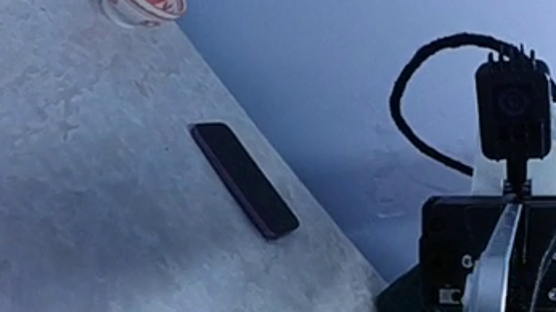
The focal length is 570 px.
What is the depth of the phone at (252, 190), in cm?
60.7
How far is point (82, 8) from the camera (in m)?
0.570
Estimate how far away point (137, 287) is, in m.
0.373
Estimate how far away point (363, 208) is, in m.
0.777
